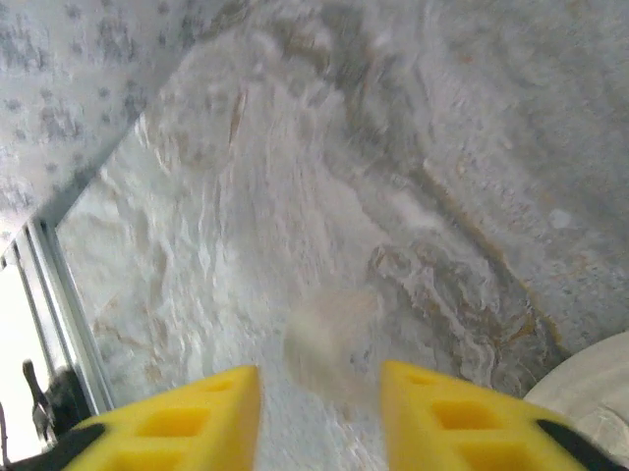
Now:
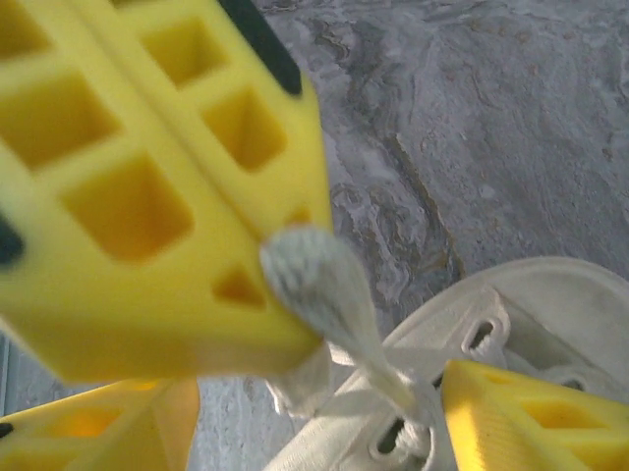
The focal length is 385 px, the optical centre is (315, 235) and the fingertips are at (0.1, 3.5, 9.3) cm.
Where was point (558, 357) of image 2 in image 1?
out of view
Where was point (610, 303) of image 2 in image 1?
out of view
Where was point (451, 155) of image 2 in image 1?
[500, 175]
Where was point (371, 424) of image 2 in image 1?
out of view
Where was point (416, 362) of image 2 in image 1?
out of view
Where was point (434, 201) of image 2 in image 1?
[496, 247]
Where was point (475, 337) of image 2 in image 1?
out of view
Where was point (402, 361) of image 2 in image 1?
out of view
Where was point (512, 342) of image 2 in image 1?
out of view
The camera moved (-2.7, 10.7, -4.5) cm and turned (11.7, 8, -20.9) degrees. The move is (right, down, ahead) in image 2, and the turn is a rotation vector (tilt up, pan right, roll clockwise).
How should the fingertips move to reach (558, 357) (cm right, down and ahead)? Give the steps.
In image 1: out of view, so can't triangulate
Estimated depth ≈ 15.8 cm
Right of the camera ≈ 10.1 cm
Down from the camera ≈ 5.1 cm
Offset = (right, down, depth) − fingertips = (10.1, 5.1, 15.8) − (0.1, 3.5, 9.3) = (10.0, 1.6, 6.5) cm
Between the fingers? no
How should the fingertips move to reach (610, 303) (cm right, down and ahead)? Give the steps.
In image 1: out of view, so can't triangulate
Estimated depth ≈ 16.3 cm
Right of the camera ≈ 12.7 cm
Down from the camera ≈ 2.9 cm
Offset = (right, down, depth) − fingertips = (12.7, 2.9, 16.3) − (0.1, 3.5, 9.3) = (12.6, -0.6, 7.0) cm
Between the fingers? no
